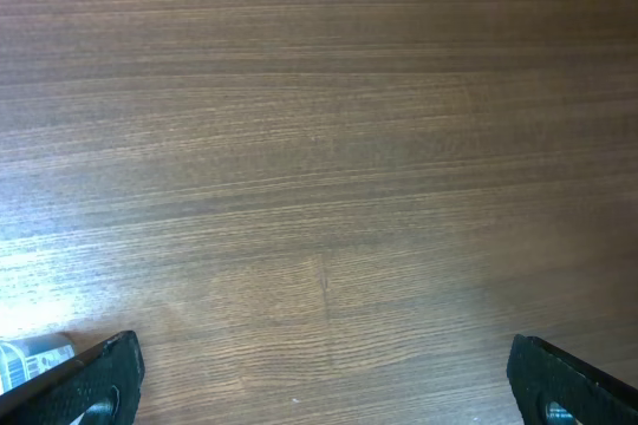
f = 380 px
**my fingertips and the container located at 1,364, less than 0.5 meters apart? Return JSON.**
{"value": true}

